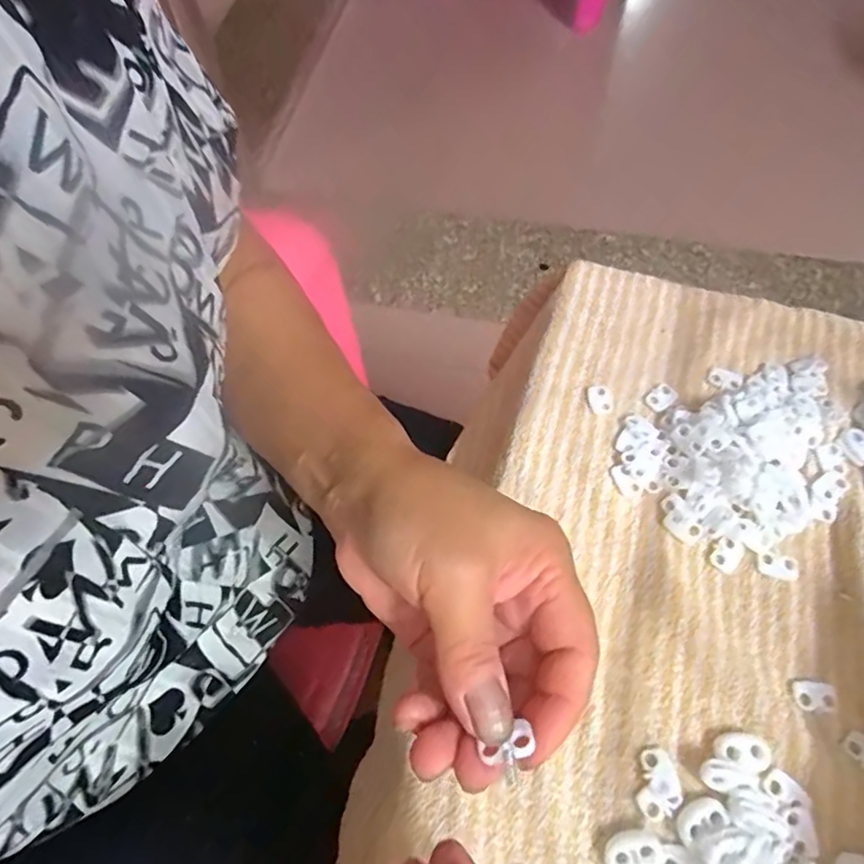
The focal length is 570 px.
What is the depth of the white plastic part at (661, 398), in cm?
32.5
